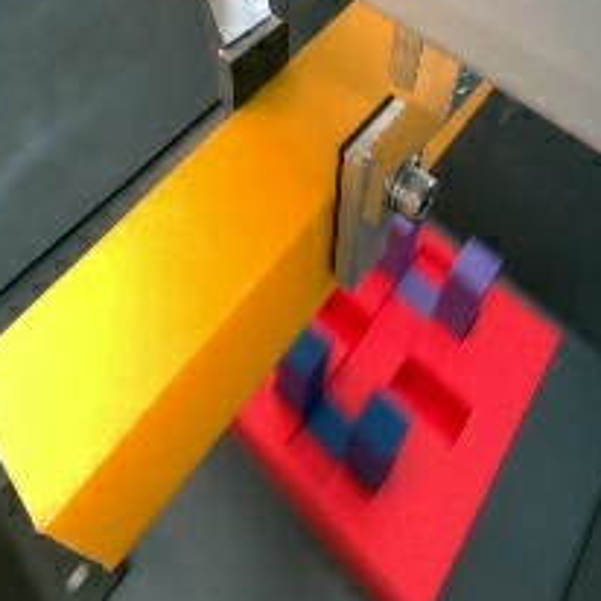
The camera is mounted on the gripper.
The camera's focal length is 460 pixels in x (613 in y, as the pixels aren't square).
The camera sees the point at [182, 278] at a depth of 0.124 m.
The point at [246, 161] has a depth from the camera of 0.142 m.
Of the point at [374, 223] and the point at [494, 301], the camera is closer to the point at [374, 223].
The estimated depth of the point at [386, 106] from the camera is 0.133 m.
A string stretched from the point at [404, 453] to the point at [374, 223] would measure 0.261 m.
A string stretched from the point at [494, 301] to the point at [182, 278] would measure 0.366 m.
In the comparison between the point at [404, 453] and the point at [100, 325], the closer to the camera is the point at [100, 325].
